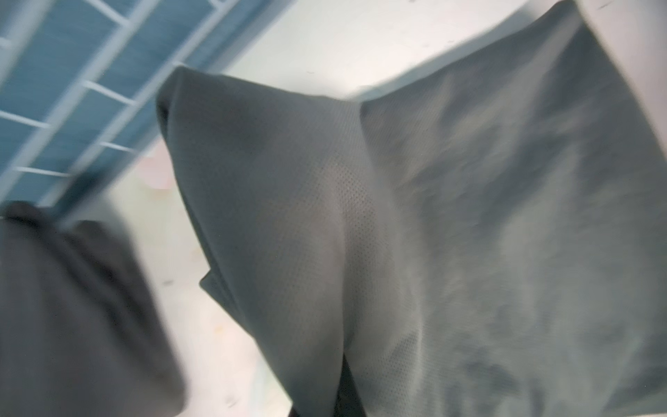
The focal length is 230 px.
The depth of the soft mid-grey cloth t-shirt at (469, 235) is 13.8 centimetres.
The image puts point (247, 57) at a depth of 21.4 centimetres.
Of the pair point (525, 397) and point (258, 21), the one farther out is point (258, 21).
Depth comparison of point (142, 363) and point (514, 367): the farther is point (142, 363).
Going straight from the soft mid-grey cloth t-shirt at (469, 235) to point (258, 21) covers 24.4 centimetres.
